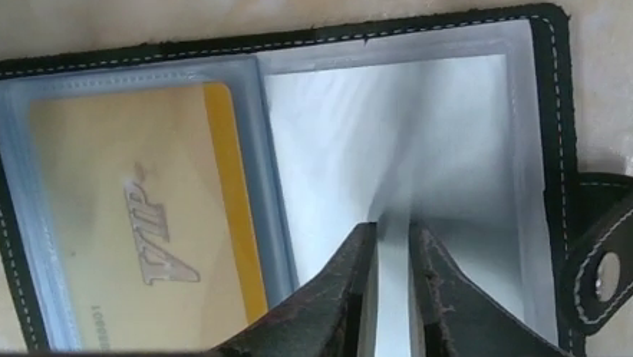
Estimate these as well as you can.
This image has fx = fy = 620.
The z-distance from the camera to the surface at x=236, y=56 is 0.153 m.
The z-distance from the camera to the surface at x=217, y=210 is 0.161 m.
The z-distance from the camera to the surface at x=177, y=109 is 0.157 m.
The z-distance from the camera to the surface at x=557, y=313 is 0.147 m.
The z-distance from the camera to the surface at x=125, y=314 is 0.177 m.
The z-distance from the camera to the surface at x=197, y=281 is 0.168 m.
